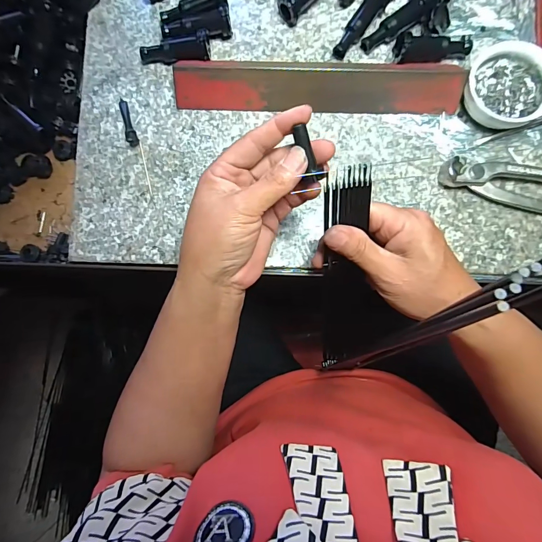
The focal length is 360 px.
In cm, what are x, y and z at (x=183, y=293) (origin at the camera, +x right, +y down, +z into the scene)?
(-6.2, 1.6, 24.8)

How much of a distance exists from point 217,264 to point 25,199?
0.266m

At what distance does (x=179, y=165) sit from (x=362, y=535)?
32.2 cm

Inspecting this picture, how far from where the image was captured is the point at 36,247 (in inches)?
13.82

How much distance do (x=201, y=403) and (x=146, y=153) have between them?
238 millimetres

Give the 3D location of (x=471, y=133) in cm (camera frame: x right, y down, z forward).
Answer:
(18.4, -12.7, 36.0)

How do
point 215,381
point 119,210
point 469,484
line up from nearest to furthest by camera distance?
1. point 469,484
2. point 215,381
3. point 119,210

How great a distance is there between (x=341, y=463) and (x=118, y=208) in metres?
0.288

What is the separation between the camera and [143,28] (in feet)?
1.211

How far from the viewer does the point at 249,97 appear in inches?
13.68

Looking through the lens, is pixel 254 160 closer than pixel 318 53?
Yes

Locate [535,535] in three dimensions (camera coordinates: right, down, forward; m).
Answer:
(0.141, 0.142, 0.200)

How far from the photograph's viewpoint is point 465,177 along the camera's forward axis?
0.340 m

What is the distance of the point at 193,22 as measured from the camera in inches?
13.75

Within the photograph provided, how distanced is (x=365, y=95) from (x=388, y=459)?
1.014ft

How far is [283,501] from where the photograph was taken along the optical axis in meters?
0.218

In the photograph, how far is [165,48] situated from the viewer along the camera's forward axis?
34.7 centimetres

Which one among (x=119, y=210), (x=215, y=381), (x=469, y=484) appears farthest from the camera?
(x=119, y=210)

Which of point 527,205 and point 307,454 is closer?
point 307,454

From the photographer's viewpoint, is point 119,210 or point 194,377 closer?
point 194,377

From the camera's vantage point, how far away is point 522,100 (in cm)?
35.4

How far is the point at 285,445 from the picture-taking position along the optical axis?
250 millimetres

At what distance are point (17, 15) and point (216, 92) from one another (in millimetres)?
200
